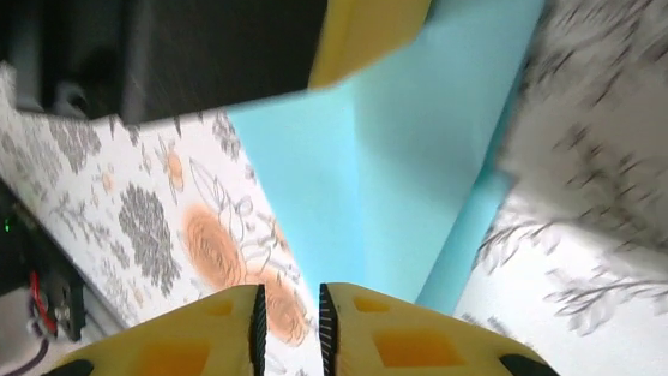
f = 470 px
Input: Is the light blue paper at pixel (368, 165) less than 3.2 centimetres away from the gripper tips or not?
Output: No.
